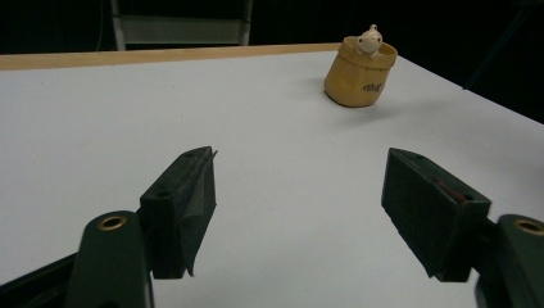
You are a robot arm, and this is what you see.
estimated width of the cup: 3.0 inches
